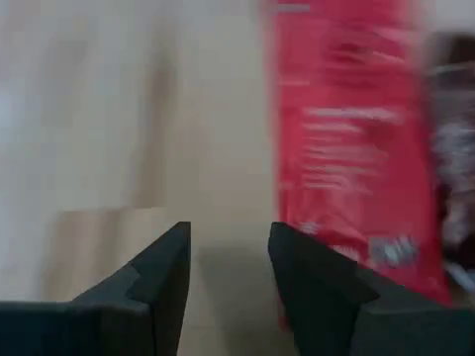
Which way should the red packet near (342, 148) be pushed to move it toward the nearest side edge of the photo, right or left? Answer: right
Does dragging the red packet near (342, 148) leftward take it away from the middle of the image? Answer: no
